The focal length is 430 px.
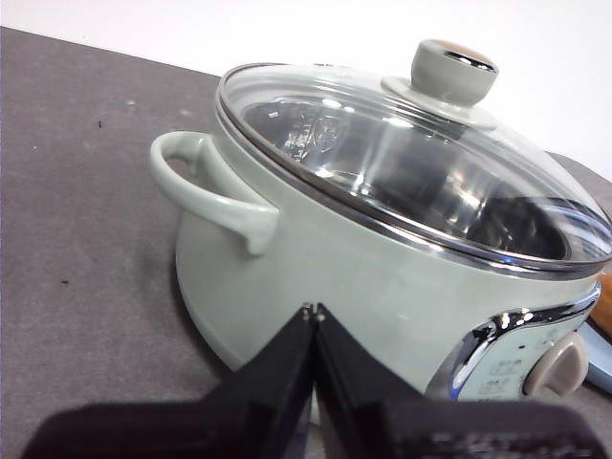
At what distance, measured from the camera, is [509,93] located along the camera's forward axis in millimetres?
836

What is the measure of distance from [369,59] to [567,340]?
643mm

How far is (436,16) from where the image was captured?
733 millimetres

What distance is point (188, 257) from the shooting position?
0.255 meters

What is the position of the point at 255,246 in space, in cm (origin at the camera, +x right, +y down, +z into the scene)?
(-2.6, 0.7, 19.6)

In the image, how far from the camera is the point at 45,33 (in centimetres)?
61.2

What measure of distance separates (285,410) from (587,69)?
3.199 feet

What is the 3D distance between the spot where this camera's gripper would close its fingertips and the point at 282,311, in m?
0.071

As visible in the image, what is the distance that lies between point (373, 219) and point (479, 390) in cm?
10.1

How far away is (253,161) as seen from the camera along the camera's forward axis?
19.8 cm

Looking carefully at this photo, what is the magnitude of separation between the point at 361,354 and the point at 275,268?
4.12 inches

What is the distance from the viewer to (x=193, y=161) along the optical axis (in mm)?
232

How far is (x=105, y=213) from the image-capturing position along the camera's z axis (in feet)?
1.092

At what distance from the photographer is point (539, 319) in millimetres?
197

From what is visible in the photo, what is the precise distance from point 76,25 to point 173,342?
0.572m

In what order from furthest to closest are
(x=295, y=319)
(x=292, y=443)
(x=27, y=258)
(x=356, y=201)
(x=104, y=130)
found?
(x=104, y=130), (x=27, y=258), (x=356, y=201), (x=295, y=319), (x=292, y=443)

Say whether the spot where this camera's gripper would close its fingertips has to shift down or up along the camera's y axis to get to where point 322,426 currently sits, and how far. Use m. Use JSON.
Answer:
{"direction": "down", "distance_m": 0.022}

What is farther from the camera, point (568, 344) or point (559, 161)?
point (559, 161)

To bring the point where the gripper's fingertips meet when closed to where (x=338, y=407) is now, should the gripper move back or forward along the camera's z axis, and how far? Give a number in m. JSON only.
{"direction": "back", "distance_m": 0.048}

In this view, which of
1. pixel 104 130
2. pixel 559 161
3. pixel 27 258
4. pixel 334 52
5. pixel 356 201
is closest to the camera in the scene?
pixel 356 201

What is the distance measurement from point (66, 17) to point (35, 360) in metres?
0.573

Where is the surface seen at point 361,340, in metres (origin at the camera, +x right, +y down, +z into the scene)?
(0.021, 0.049, 0.191)

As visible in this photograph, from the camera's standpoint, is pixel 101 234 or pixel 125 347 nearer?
pixel 125 347

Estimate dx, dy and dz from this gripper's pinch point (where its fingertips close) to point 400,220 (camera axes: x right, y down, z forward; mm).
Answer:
(35, -31, 40)

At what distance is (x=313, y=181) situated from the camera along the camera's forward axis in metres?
0.183

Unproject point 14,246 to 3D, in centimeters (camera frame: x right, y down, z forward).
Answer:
(-19.1, 1.0, 28.0)
